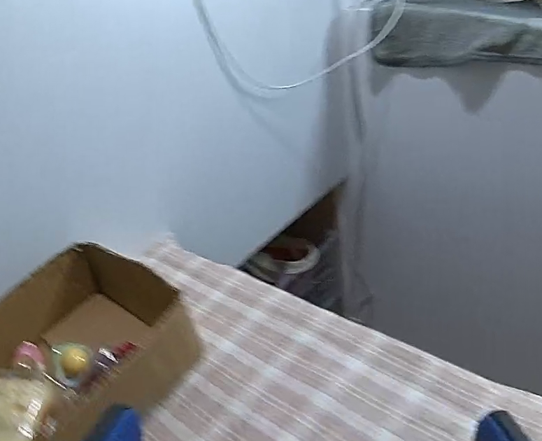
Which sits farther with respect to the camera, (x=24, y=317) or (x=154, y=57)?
(x=154, y=57)

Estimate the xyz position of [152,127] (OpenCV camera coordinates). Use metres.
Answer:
(-0.129, -0.104, 0.454)

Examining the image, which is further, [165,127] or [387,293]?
[387,293]

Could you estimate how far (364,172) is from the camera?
774 millimetres

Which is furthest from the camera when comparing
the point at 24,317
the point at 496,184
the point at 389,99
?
the point at 389,99

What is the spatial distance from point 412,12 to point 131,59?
0.404 meters

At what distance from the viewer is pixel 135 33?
400mm

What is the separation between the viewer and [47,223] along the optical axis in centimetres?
38.1

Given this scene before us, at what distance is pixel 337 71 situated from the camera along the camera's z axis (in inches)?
26.68

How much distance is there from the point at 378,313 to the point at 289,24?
2.097 feet

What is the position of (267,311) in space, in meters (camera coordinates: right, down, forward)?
(-0.003, 0.075, 0.352)

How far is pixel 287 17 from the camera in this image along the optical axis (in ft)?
1.847

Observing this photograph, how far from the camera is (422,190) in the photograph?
70.5 cm

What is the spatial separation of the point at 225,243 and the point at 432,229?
14.58 inches

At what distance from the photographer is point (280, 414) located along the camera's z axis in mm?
267

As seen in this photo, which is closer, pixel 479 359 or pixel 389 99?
pixel 389 99

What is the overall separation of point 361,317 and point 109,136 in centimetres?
73.2

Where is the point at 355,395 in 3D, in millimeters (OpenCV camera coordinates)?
(57, 117, 270)

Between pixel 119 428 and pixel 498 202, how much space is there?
0.659 metres

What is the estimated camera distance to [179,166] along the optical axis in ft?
1.635

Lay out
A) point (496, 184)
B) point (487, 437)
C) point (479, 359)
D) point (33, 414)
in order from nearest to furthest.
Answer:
point (487, 437)
point (33, 414)
point (496, 184)
point (479, 359)

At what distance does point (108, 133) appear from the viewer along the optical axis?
41.2cm

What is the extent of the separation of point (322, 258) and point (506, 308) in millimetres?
371
